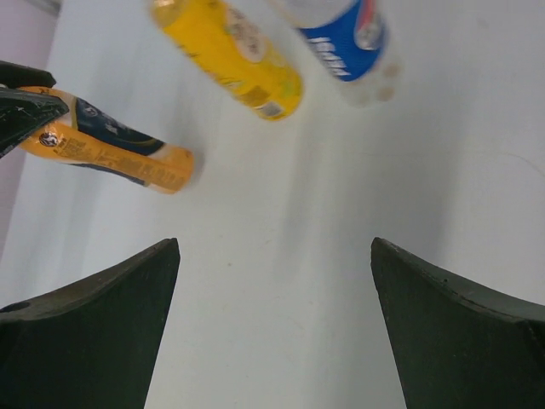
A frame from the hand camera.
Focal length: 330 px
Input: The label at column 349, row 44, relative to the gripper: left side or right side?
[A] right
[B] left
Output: A
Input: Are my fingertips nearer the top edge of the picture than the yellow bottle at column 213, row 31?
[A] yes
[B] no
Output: B
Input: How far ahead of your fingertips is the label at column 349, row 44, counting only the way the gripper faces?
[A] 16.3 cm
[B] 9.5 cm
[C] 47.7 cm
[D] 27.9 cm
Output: A
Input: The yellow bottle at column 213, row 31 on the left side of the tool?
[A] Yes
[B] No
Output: A
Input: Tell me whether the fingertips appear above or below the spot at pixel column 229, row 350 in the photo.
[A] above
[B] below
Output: A
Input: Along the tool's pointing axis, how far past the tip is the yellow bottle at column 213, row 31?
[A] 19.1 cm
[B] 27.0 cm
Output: A
